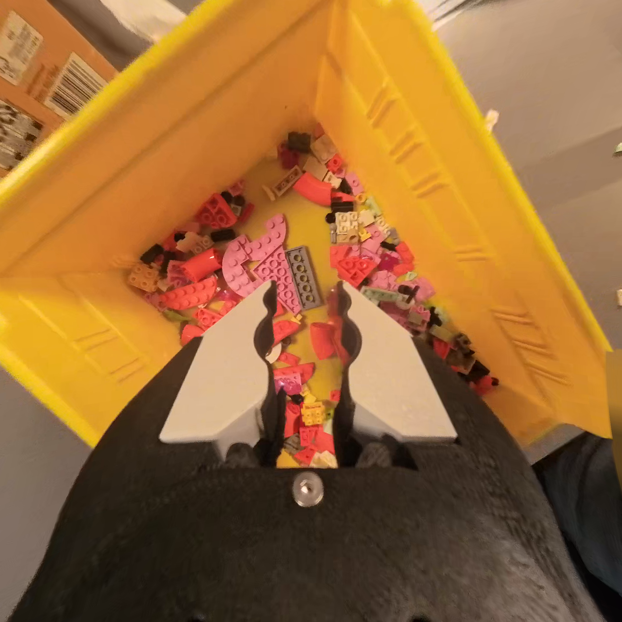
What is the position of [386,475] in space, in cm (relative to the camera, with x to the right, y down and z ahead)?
(1.5, 3.3, 5.2)

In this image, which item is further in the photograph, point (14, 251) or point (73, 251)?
point (73, 251)

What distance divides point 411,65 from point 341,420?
21.7 centimetres

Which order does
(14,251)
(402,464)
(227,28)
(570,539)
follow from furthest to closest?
(570,539) > (14,251) > (227,28) > (402,464)

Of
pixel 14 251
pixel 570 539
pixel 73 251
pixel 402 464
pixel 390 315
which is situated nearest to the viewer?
pixel 402 464

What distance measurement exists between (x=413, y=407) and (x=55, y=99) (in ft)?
0.789

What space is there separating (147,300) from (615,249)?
15.22 inches

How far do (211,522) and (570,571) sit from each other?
6.1 centimetres

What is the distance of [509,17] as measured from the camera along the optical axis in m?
0.188

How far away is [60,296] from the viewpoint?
14.1 cm

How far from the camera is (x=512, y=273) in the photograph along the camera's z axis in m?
0.136

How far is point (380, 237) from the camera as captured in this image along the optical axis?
7.97 inches

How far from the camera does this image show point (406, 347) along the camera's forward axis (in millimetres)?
90

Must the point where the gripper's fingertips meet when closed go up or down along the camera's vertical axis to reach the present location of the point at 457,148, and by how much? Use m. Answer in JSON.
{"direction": "up", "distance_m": 0.056}

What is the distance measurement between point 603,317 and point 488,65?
0.758 feet

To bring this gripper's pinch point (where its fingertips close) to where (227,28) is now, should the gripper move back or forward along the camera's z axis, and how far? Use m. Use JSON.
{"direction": "back", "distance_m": 0.054}

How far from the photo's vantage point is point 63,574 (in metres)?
0.043

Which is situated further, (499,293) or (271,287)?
(499,293)

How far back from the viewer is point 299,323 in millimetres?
205

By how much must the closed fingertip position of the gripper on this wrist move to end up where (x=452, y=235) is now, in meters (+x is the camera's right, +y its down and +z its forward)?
(0.083, -0.030, 0.002)

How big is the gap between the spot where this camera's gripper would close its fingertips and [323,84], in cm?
12.3

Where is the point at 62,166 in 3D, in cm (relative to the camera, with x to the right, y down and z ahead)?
(-9.7, -5.7, 10.2)

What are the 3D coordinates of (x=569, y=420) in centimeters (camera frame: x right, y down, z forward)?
(17.6, 7.5, 17.8)

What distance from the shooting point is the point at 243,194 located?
19.6 cm

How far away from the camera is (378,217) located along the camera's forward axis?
20.2 cm

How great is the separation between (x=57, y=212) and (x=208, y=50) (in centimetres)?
9.5

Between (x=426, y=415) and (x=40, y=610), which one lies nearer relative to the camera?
(x=40, y=610)
